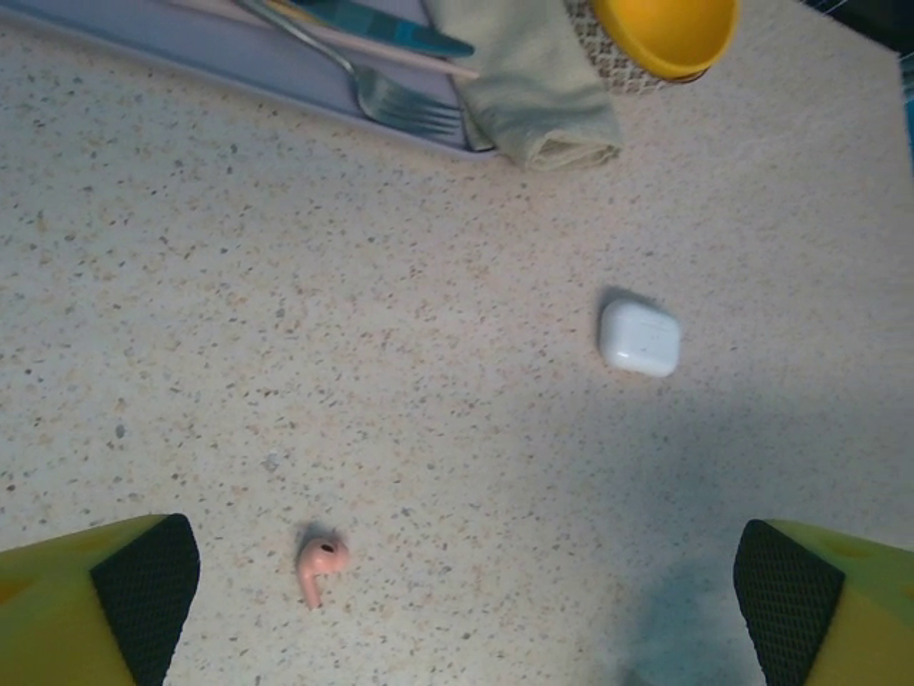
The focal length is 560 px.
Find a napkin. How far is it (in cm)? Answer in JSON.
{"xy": [537, 103], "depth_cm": 31.9}
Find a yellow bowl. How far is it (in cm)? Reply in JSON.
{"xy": [674, 36], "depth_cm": 35.5}
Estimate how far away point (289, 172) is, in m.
0.282
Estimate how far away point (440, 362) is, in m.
0.306
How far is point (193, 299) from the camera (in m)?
0.254
